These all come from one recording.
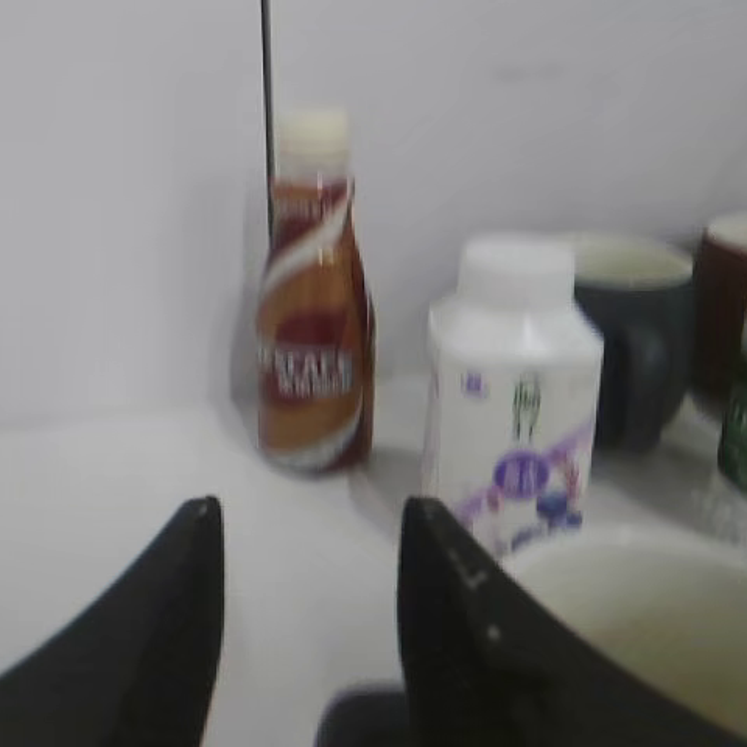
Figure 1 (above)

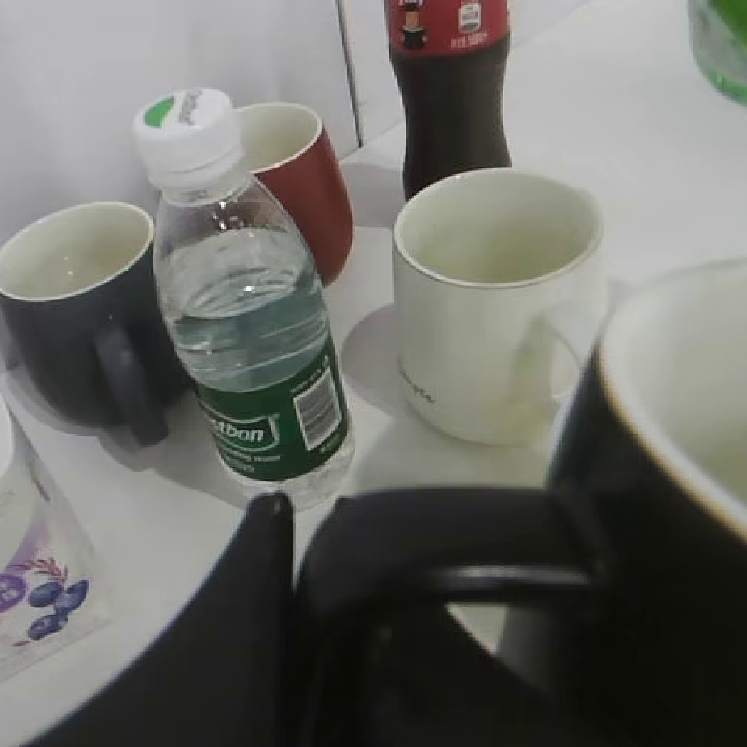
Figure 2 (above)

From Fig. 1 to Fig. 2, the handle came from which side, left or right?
right

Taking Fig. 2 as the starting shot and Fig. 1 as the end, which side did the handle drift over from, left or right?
left

